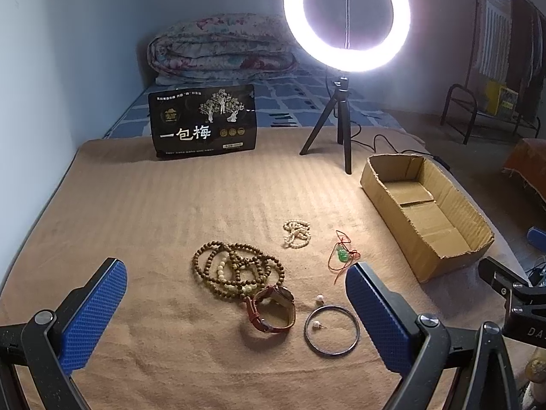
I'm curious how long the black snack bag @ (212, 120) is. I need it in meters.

Approximately 0.233 m.

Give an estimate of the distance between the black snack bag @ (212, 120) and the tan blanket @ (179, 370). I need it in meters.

Approximately 0.482 m.

